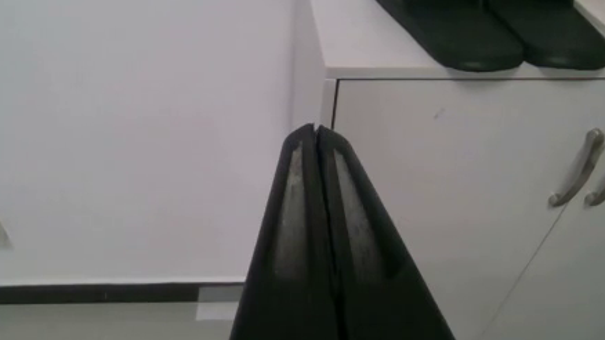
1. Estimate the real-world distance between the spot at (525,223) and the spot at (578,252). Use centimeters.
11.4
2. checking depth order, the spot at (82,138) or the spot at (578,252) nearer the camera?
spot at (578,252)
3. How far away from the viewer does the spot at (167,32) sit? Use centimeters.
64.7
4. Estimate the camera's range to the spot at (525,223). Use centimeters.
53.3
